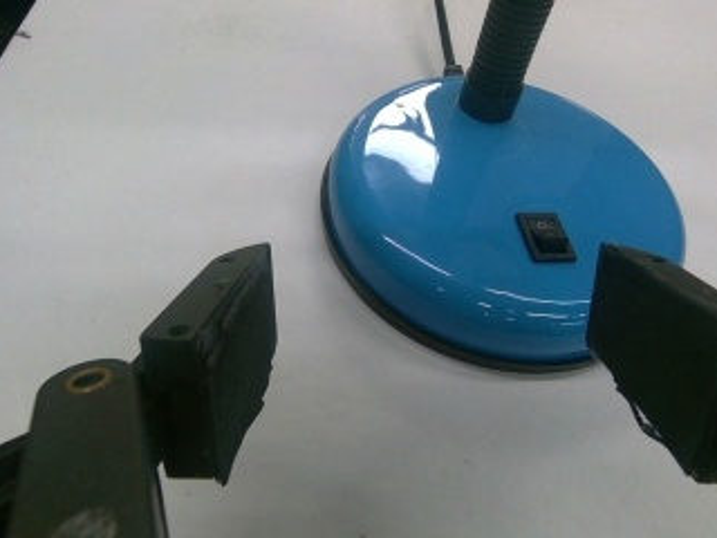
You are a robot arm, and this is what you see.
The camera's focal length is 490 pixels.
More than 200 millimetres between the camera and the switch near (x=545, y=236)? -> No.
Compare the depth of the surface at (x=507, y=175) and the surface at (x=659, y=54); which is closer to the camera? -> surface at (x=507, y=175)
What's the straight distance from the surface at (x=659, y=54) over to the switch near (x=545, y=236)? (in millimeters) Number only. -> 233
